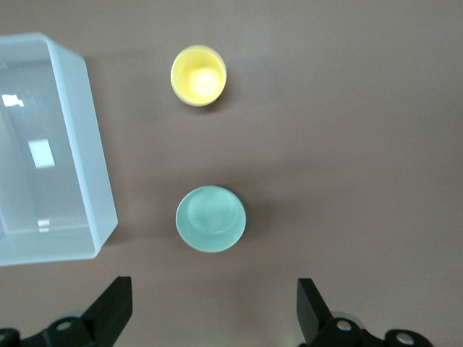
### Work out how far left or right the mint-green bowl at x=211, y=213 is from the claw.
3.2 centimeters left

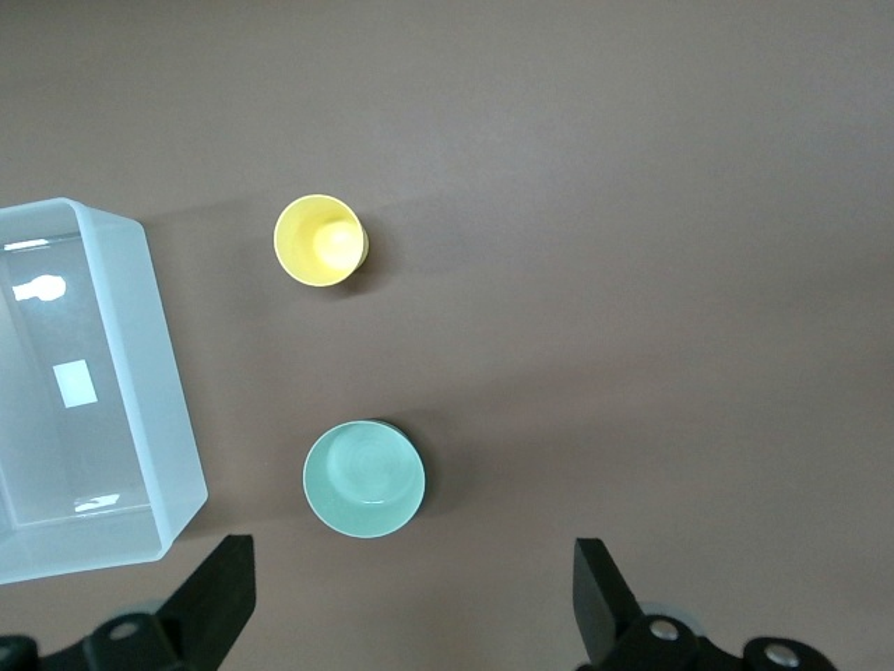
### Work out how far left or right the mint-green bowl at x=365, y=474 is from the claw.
8.2 centimeters left

